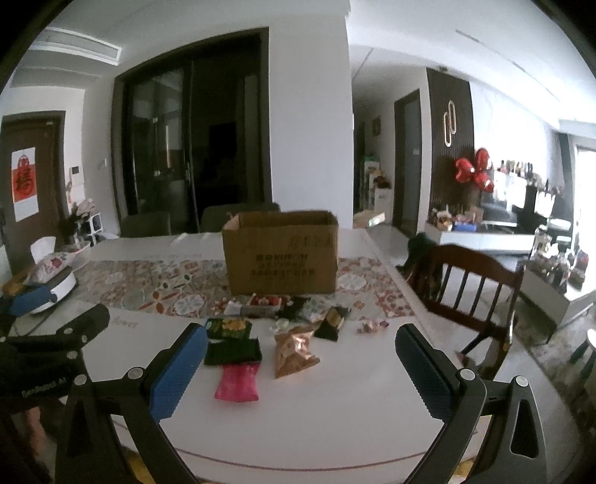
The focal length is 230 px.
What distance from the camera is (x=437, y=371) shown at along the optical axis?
0.067 meters

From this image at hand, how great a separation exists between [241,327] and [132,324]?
0.835ft

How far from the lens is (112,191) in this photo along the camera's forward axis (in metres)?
1.579

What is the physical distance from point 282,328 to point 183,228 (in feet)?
6.036

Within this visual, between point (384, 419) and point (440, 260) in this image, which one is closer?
point (384, 419)

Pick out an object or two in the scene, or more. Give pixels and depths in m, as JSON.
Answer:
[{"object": "cardboard box", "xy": [281, 253], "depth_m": 0.448}, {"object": "chairs", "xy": [218, 217], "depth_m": 0.966}]

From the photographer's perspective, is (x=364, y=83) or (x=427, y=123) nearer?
(x=427, y=123)

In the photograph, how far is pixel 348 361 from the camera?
0.312 metres

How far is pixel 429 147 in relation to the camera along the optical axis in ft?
7.055

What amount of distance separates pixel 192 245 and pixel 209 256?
172 millimetres

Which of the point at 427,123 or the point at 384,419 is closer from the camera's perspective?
the point at 384,419

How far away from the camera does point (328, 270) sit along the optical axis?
46.3 centimetres

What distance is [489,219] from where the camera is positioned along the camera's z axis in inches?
88.77

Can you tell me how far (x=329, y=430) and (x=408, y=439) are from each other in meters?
0.095

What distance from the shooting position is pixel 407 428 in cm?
19.4

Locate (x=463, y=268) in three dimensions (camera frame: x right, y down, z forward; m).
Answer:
(0.455, 0.036, 0.527)

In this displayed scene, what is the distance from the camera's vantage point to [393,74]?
2136mm

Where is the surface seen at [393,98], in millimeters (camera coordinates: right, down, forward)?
(1477, -2533, 2816)
